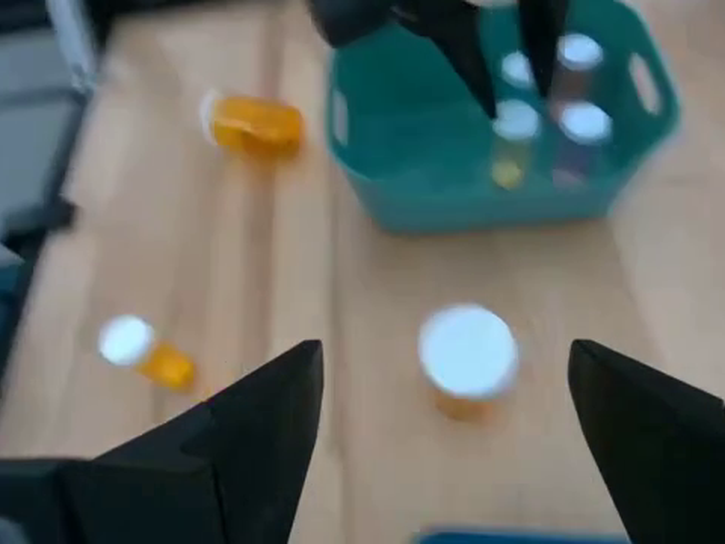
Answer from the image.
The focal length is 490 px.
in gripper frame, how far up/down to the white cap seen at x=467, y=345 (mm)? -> down 57
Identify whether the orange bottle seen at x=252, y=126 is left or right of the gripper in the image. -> left
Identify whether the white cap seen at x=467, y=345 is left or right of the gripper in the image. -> right
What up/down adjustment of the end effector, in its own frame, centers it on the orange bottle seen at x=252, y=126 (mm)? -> up 31
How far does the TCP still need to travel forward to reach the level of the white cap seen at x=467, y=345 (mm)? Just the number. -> 110
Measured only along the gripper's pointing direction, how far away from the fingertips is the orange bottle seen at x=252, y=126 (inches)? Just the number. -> 11.6
